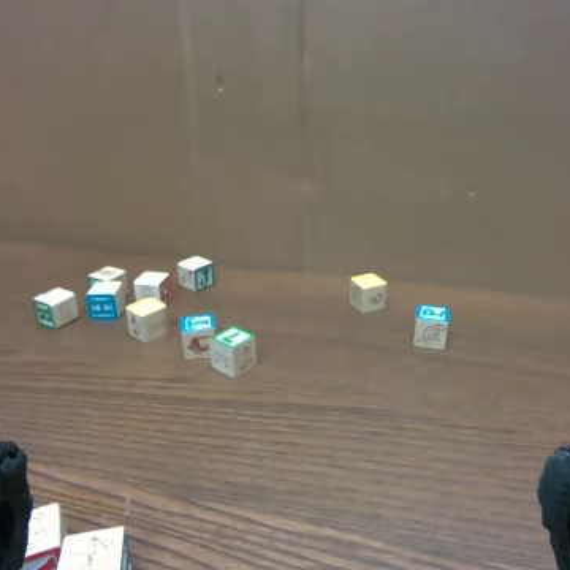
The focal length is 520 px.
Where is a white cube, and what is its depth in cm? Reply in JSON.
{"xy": [231, 347], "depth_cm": 43.5}
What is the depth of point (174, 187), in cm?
67.2
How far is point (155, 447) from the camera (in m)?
0.370
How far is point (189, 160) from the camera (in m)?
0.649
